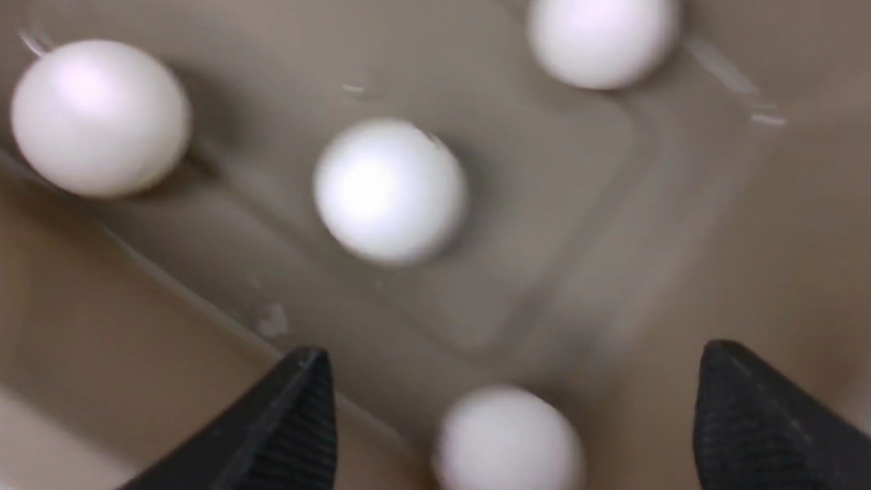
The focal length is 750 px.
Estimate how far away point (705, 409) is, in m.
0.114
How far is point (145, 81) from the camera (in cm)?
18.4
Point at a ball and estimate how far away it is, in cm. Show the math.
Pixel: (99, 109)
Endpoints: (100, 40), (100, 197)
Apparent size = 197 − 40 = 157 px
Real size ≈ 3.8 cm
Depth = focal length × real size ÷ apparent size = 750 × 3.8 ÷ 157 = 18.2 cm
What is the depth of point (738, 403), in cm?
10.1
